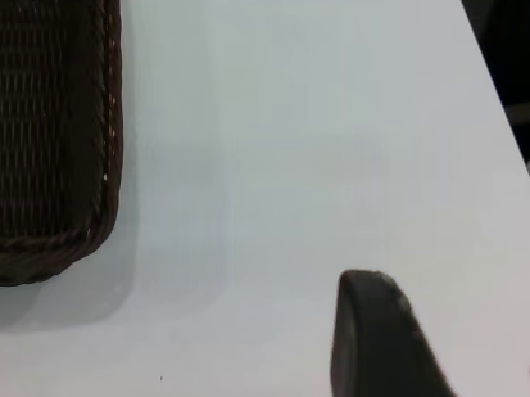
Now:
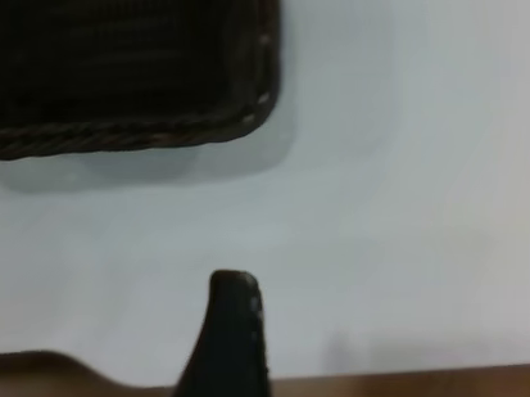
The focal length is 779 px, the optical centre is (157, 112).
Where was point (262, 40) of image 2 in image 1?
[103, 178]
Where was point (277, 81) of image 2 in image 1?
[114, 212]
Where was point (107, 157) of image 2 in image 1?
out of view
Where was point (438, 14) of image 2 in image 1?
[264, 191]
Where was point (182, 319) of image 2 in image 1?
out of view
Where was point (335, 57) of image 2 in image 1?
[174, 220]
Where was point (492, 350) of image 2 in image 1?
out of view
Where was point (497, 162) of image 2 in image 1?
[312, 323]
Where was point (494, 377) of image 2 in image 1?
out of view
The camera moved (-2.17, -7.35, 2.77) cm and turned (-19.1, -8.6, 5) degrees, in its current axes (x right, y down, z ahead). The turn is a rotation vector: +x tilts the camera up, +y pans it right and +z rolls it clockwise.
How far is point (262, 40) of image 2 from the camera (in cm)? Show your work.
Same point in image 1: (103, 178)
Lens distortion: small
With the camera's turn undone = (103, 178) rotated by (19.1, 8.6, -5) degrees = (216, -87)
Shift in y = -87 - 40 = -127 px
Pixels from centre = -87 - 112 = -199 px
Depth = (focal length * move down - pixels from centre * move ahead) / shift = (779 * (-7.35) - (-199) * 2.77) / (-127) = (-5725.65 - (-551.23)) / (-127) = -5174.42 / (-127) = 40.7 cm
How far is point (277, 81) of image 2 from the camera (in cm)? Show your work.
Same point in image 1: (114, 212)
Lens distortion: small
With the camera's turn undone = (114, 212) rotated by (19.1, 8.6, -5) degrees = (230, -53)
Shift in y = -53 - 81 = -134 px
Pixels from centre = -53 - 112 = -165 px
Depth = (focal length * move down - pixels from centre * move ahead) / shift = (779 * (-7.35) - (-165) * 2.77) / (-134) = (-5725.65 - (-457.05)) / (-134) = -5268.6 / (-134) = 39.3 cm
